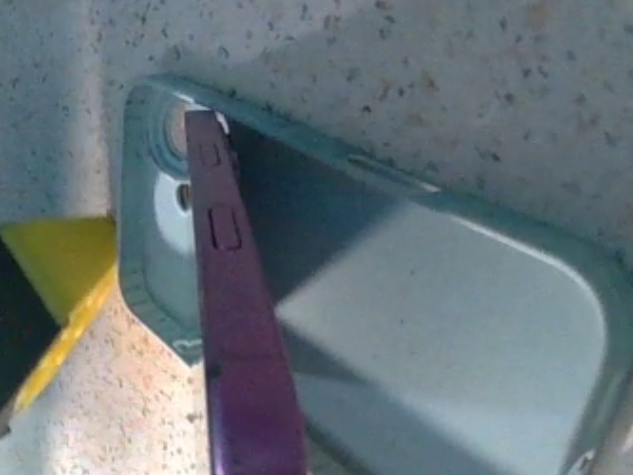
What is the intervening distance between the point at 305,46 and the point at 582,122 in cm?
6.8

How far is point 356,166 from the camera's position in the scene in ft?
0.479

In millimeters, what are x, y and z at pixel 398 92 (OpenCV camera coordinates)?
(16, -28, 150)

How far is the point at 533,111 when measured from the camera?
13.0 cm

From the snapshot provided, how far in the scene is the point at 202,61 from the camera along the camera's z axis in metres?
0.198

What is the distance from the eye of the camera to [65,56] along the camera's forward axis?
0.260m

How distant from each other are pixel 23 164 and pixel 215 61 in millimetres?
145

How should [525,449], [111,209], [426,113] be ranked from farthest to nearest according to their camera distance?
[111,209] > [426,113] > [525,449]

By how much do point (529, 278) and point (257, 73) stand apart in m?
0.092

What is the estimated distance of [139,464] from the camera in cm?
25.8

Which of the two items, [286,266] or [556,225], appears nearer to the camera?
[556,225]

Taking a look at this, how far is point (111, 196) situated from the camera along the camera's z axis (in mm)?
248

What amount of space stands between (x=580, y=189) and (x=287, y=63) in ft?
0.249

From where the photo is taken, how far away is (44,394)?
0.321 metres

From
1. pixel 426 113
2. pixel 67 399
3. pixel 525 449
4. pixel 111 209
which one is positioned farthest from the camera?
pixel 67 399

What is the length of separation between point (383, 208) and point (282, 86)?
0.176 feet

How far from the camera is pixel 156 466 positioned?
0.813 ft

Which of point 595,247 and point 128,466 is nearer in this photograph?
point 595,247

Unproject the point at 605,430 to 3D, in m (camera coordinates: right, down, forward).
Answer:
(0.046, 0.031, 0.121)

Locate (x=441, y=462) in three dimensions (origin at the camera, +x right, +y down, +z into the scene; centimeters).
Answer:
(2.2, 4.0, 13.3)

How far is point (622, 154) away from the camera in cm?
11.9

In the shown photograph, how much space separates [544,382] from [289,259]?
59mm
